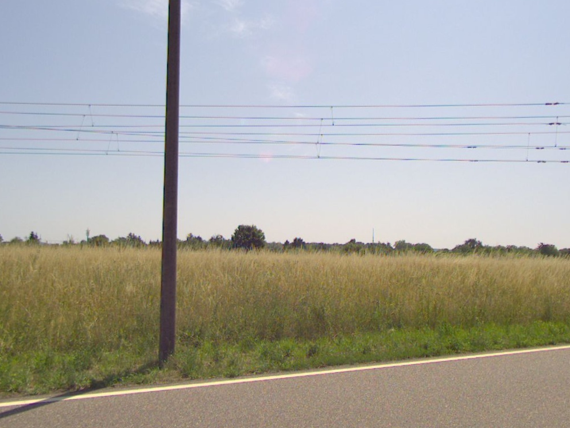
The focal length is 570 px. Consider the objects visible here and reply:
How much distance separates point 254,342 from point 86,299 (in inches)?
125

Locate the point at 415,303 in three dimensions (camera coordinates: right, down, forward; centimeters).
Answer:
(242, 162, 1076)

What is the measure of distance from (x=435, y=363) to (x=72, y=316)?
5.16 metres

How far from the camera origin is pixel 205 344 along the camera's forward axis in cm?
818

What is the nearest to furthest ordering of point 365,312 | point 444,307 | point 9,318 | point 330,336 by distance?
point 9,318 → point 330,336 → point 365,312 → point 444,307

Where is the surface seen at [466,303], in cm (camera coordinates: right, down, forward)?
(353, 168, 1127)

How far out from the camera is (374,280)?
1241 centimetres

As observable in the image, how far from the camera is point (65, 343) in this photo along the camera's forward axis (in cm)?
777

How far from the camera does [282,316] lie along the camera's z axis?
9.21 metres

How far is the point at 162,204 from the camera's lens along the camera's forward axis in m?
7.10

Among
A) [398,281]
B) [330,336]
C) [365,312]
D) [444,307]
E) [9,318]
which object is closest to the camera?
[9,318]

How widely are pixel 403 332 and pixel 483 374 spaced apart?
2.46 meters

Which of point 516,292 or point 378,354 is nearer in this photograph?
point 378,354

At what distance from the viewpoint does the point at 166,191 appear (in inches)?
282

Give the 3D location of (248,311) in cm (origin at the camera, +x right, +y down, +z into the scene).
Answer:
(-61, 153, 912)

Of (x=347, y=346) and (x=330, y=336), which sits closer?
(x=347, y=346)

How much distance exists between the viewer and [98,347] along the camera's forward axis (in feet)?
24.5

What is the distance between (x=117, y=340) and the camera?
8.00 m

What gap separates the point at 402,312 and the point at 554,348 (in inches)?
102

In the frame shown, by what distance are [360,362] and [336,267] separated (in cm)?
548

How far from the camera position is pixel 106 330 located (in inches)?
318

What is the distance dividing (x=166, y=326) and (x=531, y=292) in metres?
9.63

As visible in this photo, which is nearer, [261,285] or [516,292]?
[261,285]
